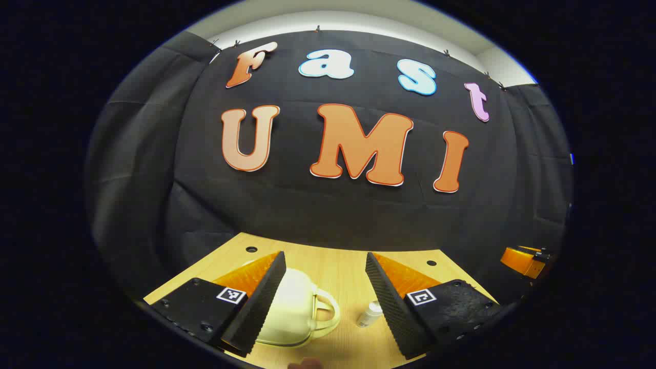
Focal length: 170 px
3D dist the point at (290, 150) to the pale wooden worktop at (337, 271) (inches) = 23.2
real distance the point at (408, 301) to the point at (361, 137) (inches) = 23.8
the point at (413, 181) depth value (inches) = 24.1
